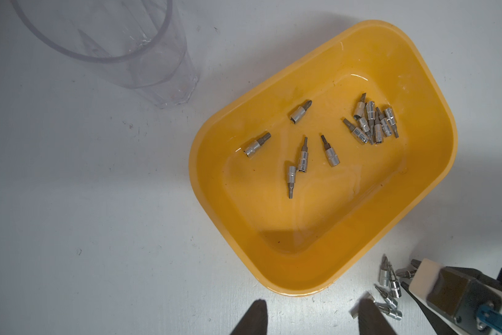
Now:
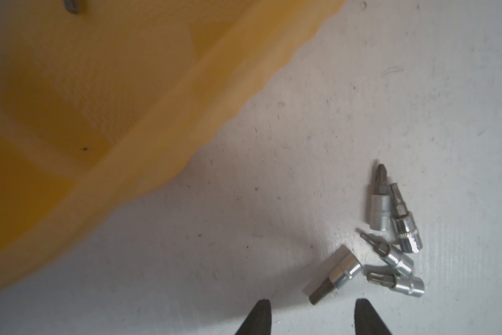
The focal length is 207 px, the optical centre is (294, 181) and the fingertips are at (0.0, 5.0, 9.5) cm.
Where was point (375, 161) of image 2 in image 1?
[383, 254]
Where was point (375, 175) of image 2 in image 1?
[383, 261]
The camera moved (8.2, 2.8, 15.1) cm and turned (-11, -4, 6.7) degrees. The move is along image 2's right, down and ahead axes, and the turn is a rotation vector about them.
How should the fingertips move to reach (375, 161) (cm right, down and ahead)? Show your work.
Same point in image 1: (383, 254)
Lens distortion: small, but non-square pixels can throw off triangulation
Estimated depth ~ 11.4 cm
Right of the camera = (x - centre x) * depth / focal length = (375 - 294) * 11.4 / 207 = 4.5 cm
Down from the camera = (y - centre y) * depth / focal length = (161 - 181) * 11.4 / 207 = -1.1 cm
Offset = (right, down, depth) - fingertips = (4.5, -1.1, 11.4) - (0.0, 5.0, 9.5) = (4.5, -6.1, 1.9) cm
Between the fingers? no
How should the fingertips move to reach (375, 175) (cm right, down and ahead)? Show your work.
Same point in image 1: (383, 261)
Lens distortion: small, but non-square pixels can throw off triangulation
Estimated depth ~ 11.5 cm
Right of the camera = (x - centre x) * depth / focal length = (375 - 294) * 11.5 / 207 = 4.5 cm
Down from the camera = (y - centre y) * depth / focal length = (175 - 181) * 11.5 / 207 = -0.3 cm
Offset = (right, down, depth) - fingertips = (4.5, -0.3, 11.5) - (0.0, 5.0, 9.5) = (4.5, -5.3, 2.0) cm
Between the fingers? no
